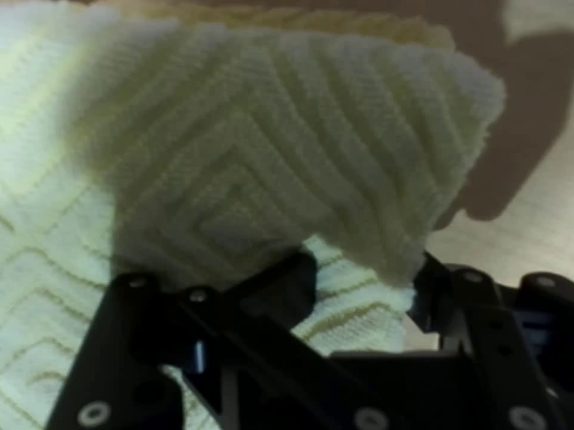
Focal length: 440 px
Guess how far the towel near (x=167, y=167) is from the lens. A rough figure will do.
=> 0.13 meters
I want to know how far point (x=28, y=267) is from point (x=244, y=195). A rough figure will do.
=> 0.07 meters
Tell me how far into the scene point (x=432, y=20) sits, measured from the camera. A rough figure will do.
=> 0.15 meters
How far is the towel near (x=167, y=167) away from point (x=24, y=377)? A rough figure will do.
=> 0.09 meters
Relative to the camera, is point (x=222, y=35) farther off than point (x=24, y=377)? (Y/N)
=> N
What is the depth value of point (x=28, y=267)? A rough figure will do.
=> 0.13 meters
